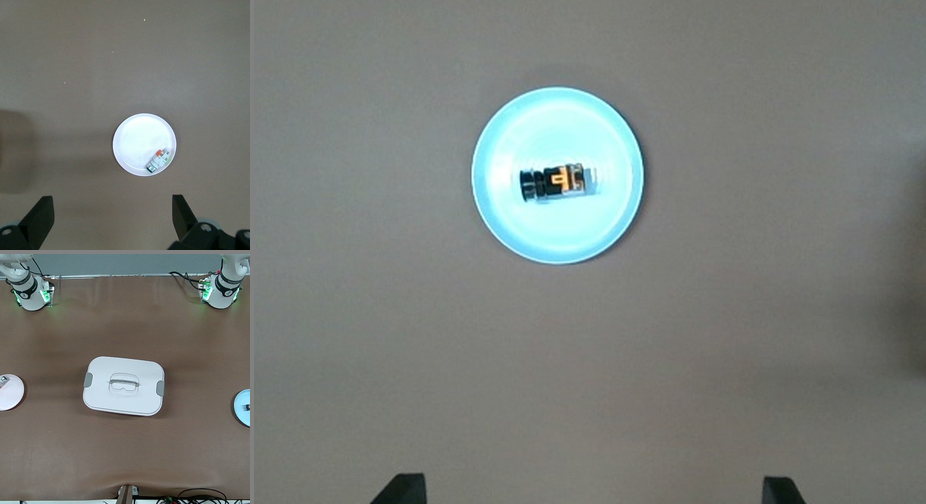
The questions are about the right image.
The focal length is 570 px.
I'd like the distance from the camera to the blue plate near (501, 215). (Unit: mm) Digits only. 634
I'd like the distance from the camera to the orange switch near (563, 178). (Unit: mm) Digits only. 598
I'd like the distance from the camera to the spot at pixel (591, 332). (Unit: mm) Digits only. 637
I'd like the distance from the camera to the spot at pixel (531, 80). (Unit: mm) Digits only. 630
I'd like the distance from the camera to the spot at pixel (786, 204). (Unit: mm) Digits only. 599
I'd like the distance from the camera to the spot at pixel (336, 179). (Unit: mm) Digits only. 669
